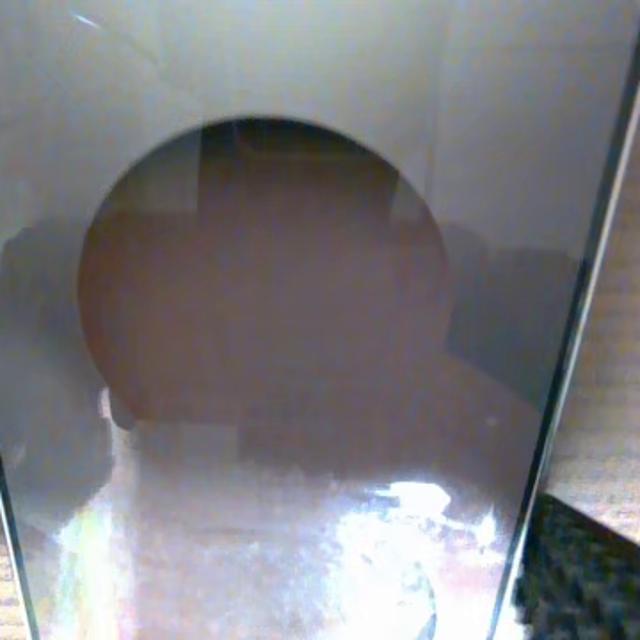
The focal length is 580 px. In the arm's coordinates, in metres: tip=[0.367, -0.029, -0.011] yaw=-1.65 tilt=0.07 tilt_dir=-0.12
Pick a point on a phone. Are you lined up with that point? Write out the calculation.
Phone: at (276, 194)
Going straight down, the gripper lands at: (252, 525)
Error right in the picture ≈ 0.002 m
Error up in the picture ≈ 0.055 m
Picture right, in the arm's axes = (cos(yaw), sin(yaw)) = (cos(-1.65), sin(-1.65)) = (-0.079, -0.997)
Picture up, in the arm's axes = (-sin(yaw), cos(yaw)) = (0.997, -0.079)
Move = error right × picture right + error up × picture up = 0.002 × (-0.079, -0.997) + 0.055 × (0.997, -0.079) = (0.055, -0.006) m
Target = tip + move = (0.367, -0.029) + (0.055, -0.006) = (0.422, -0.035) m
Distance to move = √(0.055² + (-0.006)²) = 0.055 m
Lined up (within 0.02 m)? 0.055 ≥ 0.02, so no
